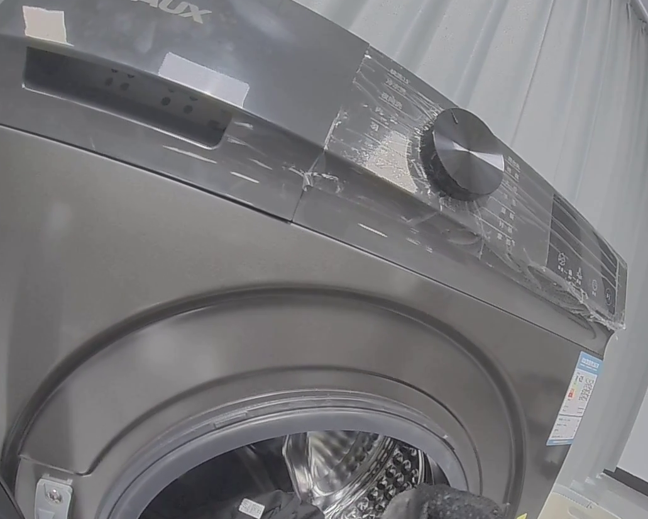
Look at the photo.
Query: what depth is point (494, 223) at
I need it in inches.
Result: 8.0
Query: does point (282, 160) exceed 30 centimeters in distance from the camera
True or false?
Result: False.
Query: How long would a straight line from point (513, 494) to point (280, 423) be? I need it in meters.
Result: 0.273
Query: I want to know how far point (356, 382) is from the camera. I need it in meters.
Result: 0.199
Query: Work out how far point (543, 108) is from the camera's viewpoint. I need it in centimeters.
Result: 92.4
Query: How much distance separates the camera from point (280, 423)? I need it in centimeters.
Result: 17.9
